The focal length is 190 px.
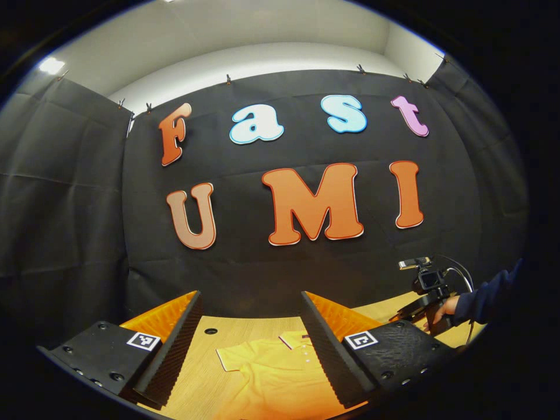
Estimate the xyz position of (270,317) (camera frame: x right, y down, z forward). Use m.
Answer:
(-0.023, 0.555, 0.727)

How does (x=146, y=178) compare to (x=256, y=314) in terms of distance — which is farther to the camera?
(x=146, y=178)

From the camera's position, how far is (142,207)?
0.82 metres

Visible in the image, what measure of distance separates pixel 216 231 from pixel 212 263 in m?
0.17

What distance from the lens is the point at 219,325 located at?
2.204 ft

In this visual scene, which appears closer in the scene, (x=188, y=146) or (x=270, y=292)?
(x=270, y=292)

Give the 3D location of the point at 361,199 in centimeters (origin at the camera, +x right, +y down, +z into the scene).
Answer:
(35.1, -5.0, 74.7)

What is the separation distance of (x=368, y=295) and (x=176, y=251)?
0.97m

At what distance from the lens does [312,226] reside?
74.8 centimetres

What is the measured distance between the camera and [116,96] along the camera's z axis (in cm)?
93.0

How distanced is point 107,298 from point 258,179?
1.03 meters

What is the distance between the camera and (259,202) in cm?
78.3

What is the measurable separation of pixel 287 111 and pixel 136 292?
1.41 m

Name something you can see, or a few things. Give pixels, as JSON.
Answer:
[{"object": "shirt", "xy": [279, 373]}]

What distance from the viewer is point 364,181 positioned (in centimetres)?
75.2

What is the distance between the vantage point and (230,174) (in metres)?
0.81

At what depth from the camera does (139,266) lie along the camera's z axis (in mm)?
765
